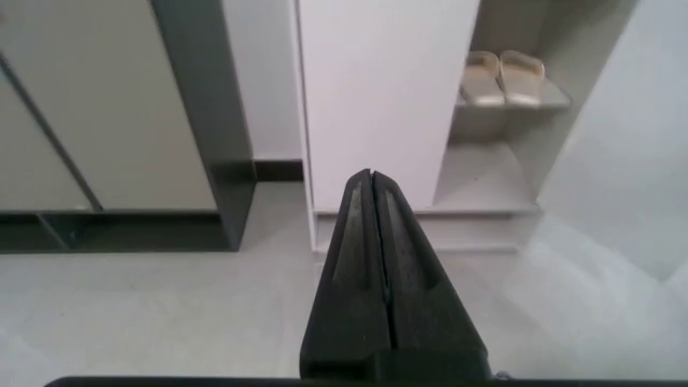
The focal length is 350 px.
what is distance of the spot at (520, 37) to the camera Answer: 0.755 m.
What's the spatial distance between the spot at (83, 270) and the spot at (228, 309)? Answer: 0.354 m.
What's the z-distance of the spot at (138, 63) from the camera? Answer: 0.525 m.
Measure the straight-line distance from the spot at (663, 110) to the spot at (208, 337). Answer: 0.835 m.
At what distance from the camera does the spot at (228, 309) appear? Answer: 0.732 m.
